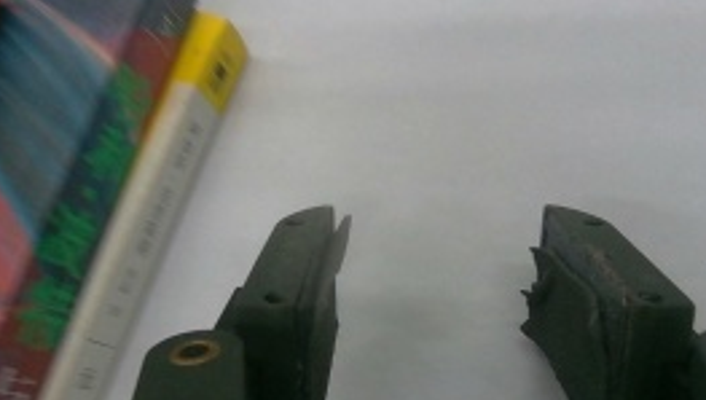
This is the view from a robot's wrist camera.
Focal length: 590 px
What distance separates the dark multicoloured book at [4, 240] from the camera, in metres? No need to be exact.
approx. 0.11 m
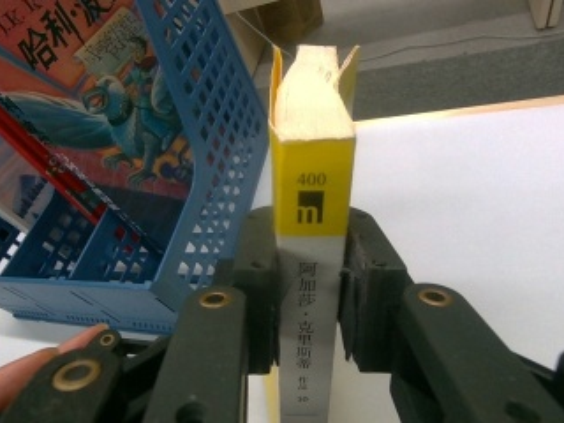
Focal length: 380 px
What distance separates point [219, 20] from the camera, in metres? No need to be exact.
approx. 0.35 m
